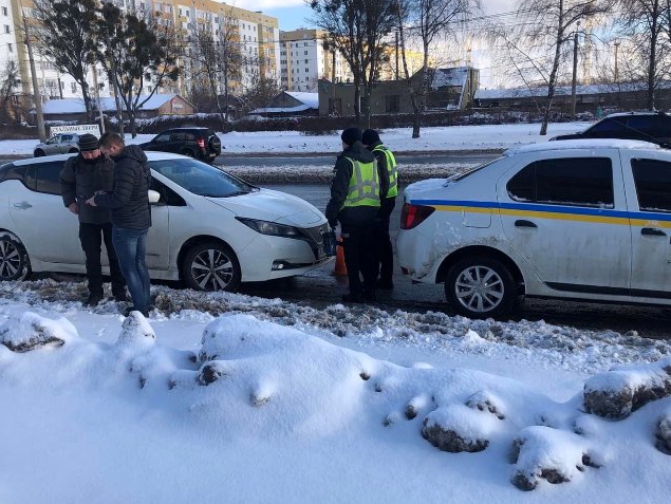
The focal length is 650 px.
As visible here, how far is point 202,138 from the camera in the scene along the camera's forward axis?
29.4m

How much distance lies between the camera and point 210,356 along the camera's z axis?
3.69 meters

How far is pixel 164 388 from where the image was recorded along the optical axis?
350 cm

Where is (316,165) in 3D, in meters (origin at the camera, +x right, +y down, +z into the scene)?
(-0.68, -3.11, 23.41)

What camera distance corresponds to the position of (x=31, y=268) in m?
7.71

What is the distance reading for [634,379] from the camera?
3.00 metres

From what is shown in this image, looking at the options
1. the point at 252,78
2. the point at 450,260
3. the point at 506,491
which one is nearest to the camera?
the point at 506,491

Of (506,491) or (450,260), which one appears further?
(450,260)

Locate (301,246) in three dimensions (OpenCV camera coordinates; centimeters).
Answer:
(-37, -6, 709)

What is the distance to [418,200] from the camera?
6.19 meters

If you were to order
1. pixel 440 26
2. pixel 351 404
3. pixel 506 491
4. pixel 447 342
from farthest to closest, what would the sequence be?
pixel 440 26, pixel 447 342, pixel 351 404, pixel 506 491

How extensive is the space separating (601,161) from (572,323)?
1.53 meters

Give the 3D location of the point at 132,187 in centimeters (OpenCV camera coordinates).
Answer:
(-175, -56, 566)

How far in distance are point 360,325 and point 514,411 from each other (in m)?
2.50

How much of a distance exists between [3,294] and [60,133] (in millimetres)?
30299

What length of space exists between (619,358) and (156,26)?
160ft

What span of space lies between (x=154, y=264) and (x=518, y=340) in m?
4.00

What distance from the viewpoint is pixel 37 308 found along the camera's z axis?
633 cm

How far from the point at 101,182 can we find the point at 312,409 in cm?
404

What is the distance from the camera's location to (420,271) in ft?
20.3

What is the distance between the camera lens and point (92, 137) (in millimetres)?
6234

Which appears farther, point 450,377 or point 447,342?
point 447,342

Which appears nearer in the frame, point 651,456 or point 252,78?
point 651,456
